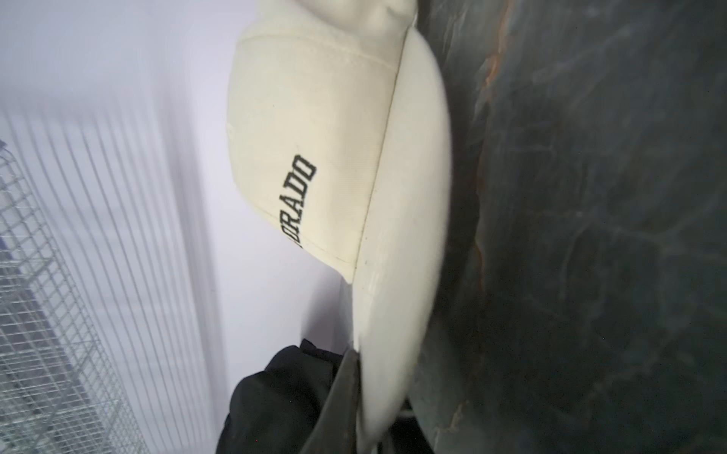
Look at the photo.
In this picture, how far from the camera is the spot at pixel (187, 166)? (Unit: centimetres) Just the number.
25.1
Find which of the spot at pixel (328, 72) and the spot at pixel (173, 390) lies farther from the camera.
spot at pixel (173, 390)
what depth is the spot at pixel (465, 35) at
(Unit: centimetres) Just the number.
9.3
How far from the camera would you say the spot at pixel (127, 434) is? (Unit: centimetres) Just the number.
41.0
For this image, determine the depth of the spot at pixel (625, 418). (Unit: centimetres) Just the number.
4.8
